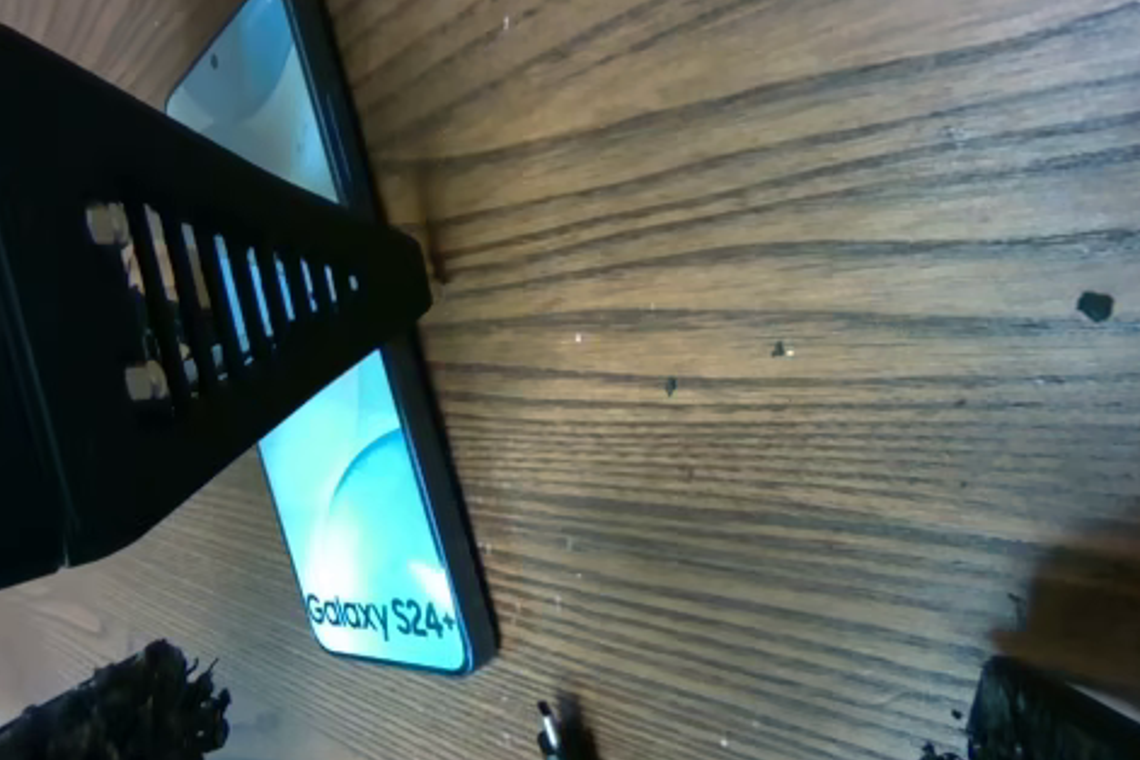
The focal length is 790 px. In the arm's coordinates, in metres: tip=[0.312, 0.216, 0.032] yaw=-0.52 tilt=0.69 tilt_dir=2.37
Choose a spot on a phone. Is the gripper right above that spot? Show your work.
Phone: pixel (354, 458)
Where the gripper would land: (758, 566)
Gap right in the picture ≈ -0.100 m
Gap up in the picture ≈ -0.002 m
Picture right, in the arm's axes = (cos(yaw), sin(yaw)) = (cos(-0.52), sin(-0.52)) = (0.868, -0.497)
Picture up, in the arm's axes = (-sin(yaw), cos(yaw)) = (0.497, 0.868)
Move = gap right · picture right + gap up · picture up = -0.100 · (0.868, -0.497) + (-0.002) · (0.497, 0.868) = (-0.088, 0.048) m
Goal = tip + move = (0.312, 0.216) + (-0.088, 0.048) = (0.224, 0.264) m
Length of the move = √((-0.088)² + 0.048²) = 0.100 m
Lined up (within 0.02 m)? 0.100 ≥ 0.02, so no
